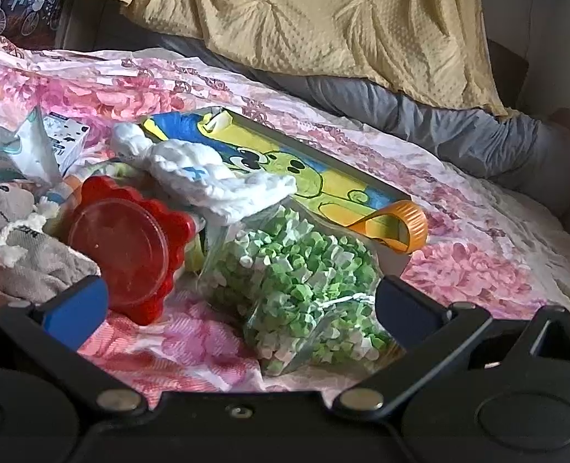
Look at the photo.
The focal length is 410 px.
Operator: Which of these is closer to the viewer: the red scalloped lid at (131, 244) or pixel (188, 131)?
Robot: The red scalloped lid at (131, 244)
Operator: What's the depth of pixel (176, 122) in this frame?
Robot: 19.4 in
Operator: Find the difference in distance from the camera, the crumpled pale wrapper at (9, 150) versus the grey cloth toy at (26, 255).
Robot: 3.8 in
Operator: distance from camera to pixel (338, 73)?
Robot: 46.8 in
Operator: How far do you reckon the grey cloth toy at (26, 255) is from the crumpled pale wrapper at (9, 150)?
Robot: 5.8 in
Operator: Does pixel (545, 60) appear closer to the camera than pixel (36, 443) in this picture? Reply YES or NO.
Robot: NO
